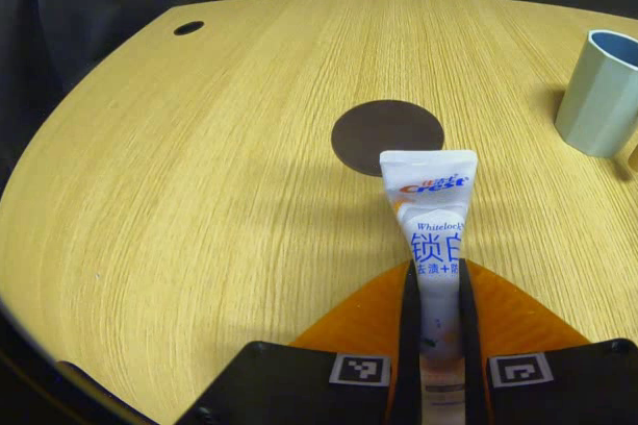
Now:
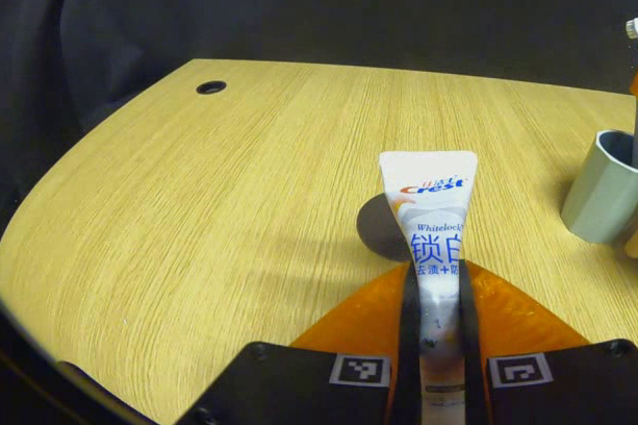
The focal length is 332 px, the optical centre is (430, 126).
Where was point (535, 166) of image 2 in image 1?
[526, 74]
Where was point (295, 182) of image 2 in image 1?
[267, 104]
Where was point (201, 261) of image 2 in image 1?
[170, 195]
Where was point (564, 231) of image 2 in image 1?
[560, 143]
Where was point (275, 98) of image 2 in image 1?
[251, 29]
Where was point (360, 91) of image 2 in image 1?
[339, 14]
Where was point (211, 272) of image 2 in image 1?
[179, 204]
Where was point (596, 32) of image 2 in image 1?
out of view
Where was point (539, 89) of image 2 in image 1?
[529, 8]
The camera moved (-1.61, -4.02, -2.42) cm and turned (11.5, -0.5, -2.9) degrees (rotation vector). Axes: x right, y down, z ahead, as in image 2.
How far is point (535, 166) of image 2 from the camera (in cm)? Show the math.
Same point in image 1: (526, 74)
Lens distortion: too large to triangulate
Depth ≈ 41.3 cm
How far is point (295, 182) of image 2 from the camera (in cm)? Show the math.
Same point in image 1: (267, 104)
Lens distortion: too large to triangulate
Depth ≈ 33.3 cm
